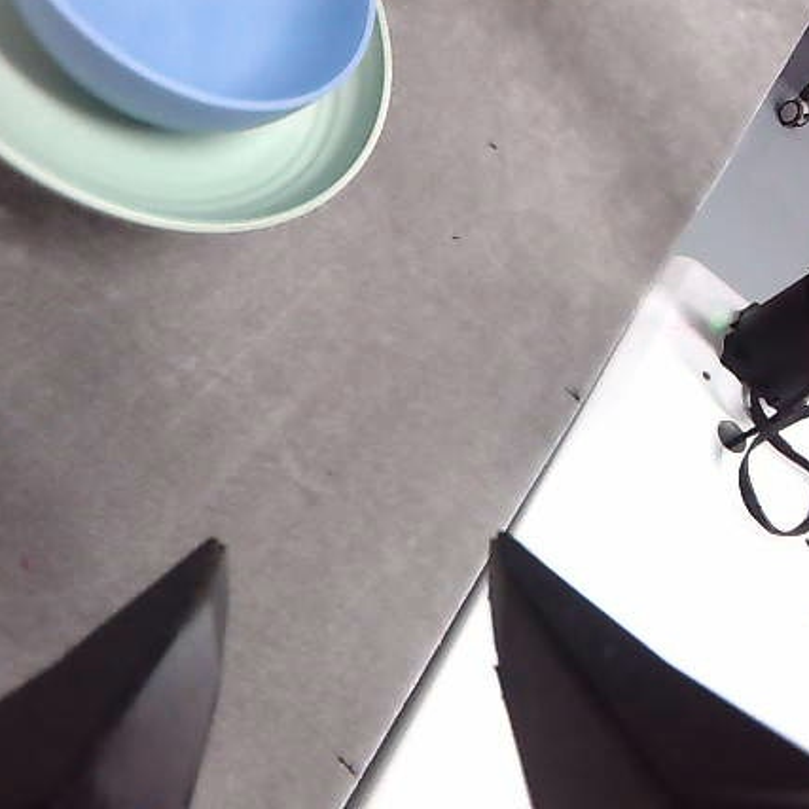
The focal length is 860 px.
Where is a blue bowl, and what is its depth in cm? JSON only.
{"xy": [205, 14], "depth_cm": 41.2}
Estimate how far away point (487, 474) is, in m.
0.410
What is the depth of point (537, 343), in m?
0.461
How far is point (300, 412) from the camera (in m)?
0.383
